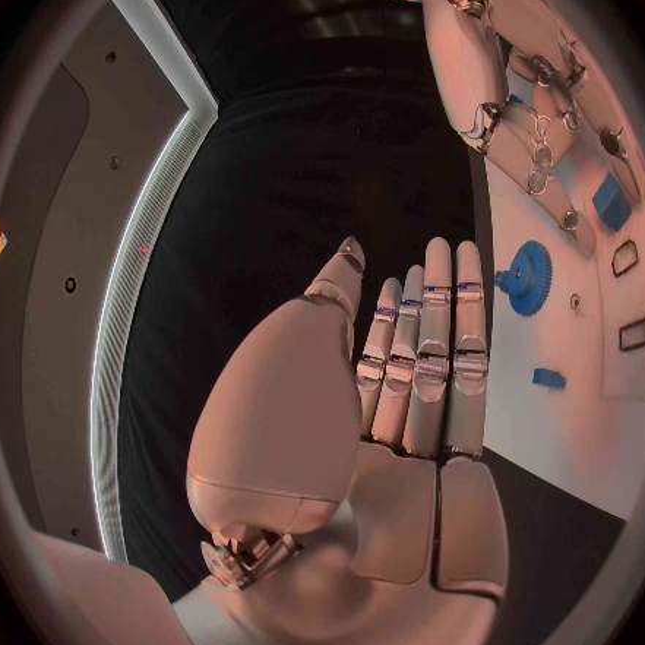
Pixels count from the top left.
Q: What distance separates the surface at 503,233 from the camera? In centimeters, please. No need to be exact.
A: About 19 cm.
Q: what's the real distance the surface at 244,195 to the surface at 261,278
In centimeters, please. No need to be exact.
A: About 41 cm.
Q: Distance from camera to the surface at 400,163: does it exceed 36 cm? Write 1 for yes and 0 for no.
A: 1
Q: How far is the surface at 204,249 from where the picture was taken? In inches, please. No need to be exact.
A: About 33 in.
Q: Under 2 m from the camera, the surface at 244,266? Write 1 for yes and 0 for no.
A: 1
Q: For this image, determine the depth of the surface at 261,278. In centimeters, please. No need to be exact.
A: About 69 cm.
